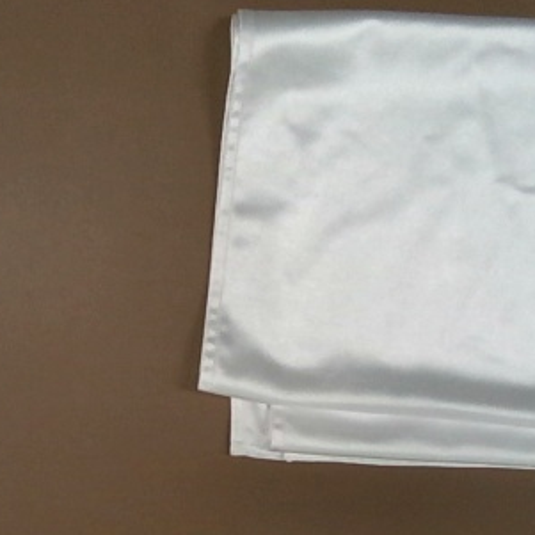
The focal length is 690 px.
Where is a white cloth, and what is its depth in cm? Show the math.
Location: (479, 242)
Edges: (468, 464), (483, 18)
Span in the image = sqrt((483 - 468)^2 + (464 - 18)^2) = 446 px
Actual span ≈ 35.9 cm
Depth = focal length * actual span / span in the image = 690 * 35.9 / 446 = 55.5 cm
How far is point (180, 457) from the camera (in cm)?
58.0
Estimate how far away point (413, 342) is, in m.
0.57
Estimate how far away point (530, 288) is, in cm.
56.4
